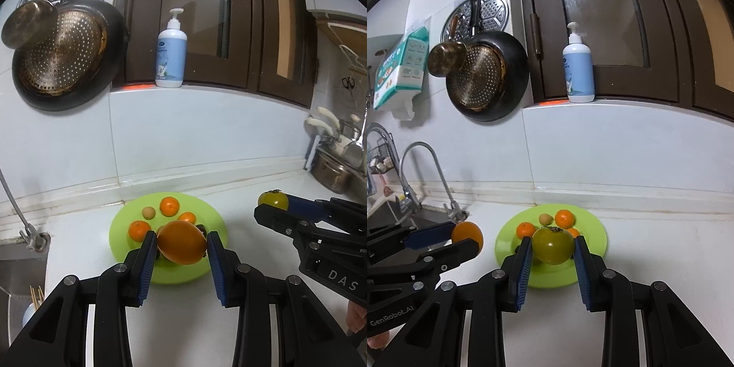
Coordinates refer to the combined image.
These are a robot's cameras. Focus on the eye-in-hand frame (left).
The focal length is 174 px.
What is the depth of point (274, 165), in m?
0.528
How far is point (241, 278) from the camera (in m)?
0.071
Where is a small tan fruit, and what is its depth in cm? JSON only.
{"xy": [149, 212], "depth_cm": 34.2}
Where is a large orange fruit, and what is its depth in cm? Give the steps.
Pixel: (182, 243)
Endpoints: (163, 226), (200, 259)
Size in pixels = sqrt((200 - 163)**2 + (259 - 226)**2) = 50 px
Physical size ~ 3.5 cm
Depth = focal length * physical size / size in pixels = 174 * 3.5 / 50 = 12.2 cm
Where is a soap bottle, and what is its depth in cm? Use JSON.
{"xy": [171, 54], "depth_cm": 26.1}
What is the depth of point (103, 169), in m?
0.349
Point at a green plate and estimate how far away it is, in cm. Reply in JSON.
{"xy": [122, 226], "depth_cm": 31.7}
